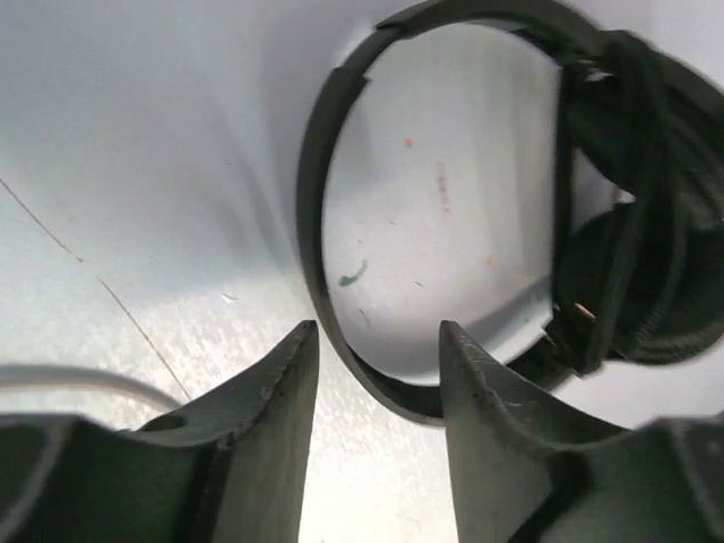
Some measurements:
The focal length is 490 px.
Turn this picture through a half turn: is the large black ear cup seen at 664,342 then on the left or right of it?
left

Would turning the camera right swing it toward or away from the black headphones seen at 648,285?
toward

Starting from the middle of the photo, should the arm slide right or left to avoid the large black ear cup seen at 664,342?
left

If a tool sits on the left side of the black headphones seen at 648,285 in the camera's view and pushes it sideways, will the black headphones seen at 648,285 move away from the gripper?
yes

